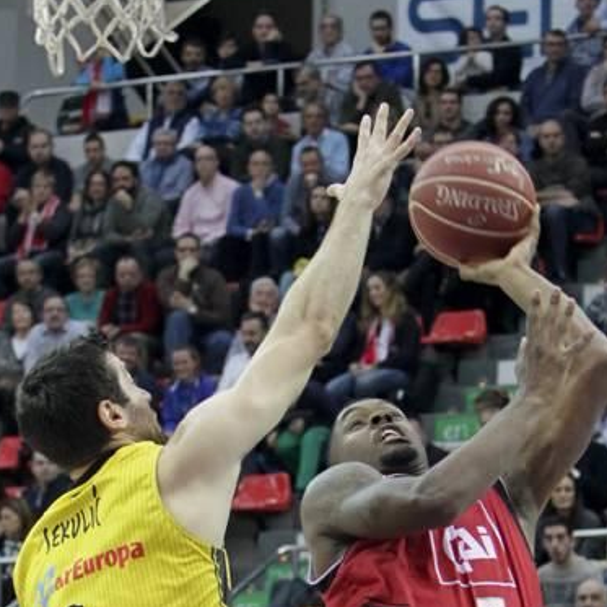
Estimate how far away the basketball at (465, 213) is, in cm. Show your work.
Edge pixels: (407, 205), (538, 206)
Physical size: about 29.6 cm
Size in the image = sqrt((538 - 407)^2 + (206 - 205)^2) = 131 px
Focal length: about 2930 px
Distance from the camera = focal length * physical size / size in the image = 2930 * 29.6 / 131 = 662.0 cm
